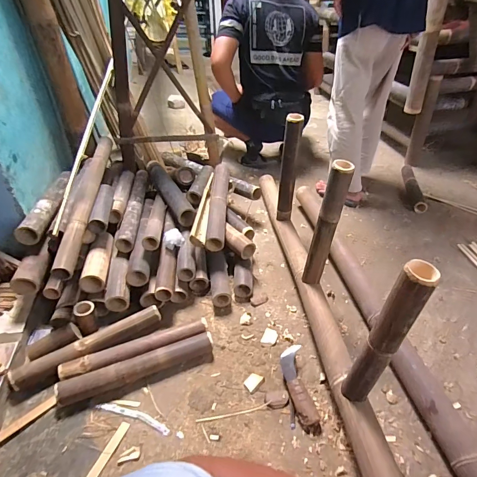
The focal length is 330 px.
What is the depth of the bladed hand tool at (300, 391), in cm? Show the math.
Opposite edges: (289, 346), (314, 435)
Real size across the line of sight ~ 24.9 cm
Size in the image = sqrt((314 - 289)**2 + (435 - 346)**2) = 92 px
Depth = focal length * real size / size in the image = 330 * 24.9 / 92 = 89.3 cm
